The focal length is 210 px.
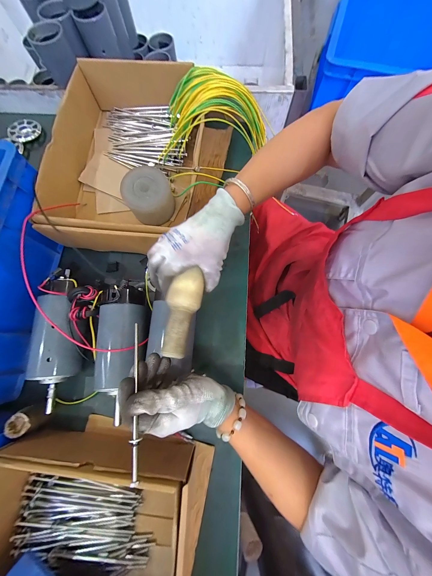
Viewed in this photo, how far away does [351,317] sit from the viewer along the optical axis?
229mm

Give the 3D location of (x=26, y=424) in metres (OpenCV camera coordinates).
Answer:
(-0.280, 0.202, 0.307)

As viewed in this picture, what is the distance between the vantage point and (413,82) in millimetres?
200

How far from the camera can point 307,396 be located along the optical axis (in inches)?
9.93

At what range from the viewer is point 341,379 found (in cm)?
21.9

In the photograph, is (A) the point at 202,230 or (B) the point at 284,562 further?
(B) the point at 284,562

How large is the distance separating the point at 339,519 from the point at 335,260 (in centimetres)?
28.0

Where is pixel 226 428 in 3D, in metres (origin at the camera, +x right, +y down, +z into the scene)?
(0.014, 0.179, 0.265)

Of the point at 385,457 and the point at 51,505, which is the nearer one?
the point at 385,457

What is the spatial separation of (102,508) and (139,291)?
1.089ft

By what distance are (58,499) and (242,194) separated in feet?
1.685

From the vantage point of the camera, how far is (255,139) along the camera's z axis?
47.9 cm

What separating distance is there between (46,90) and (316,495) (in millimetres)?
908

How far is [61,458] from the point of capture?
0.904 feet

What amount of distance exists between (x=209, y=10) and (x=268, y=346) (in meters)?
1.146

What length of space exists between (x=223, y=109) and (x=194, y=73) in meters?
0.091

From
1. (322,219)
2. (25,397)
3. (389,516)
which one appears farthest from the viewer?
(322,219)

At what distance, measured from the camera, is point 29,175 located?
35.0 cm

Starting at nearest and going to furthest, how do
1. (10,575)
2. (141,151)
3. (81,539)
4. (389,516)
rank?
(389,516) < (10,575) < (81,539) < (141,151)

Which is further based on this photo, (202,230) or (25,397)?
(25,397)

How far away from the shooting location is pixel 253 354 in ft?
1.507

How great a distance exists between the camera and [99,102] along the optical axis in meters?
0.473

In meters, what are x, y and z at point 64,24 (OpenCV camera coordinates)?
(-0.322, -0.560, 0.442)
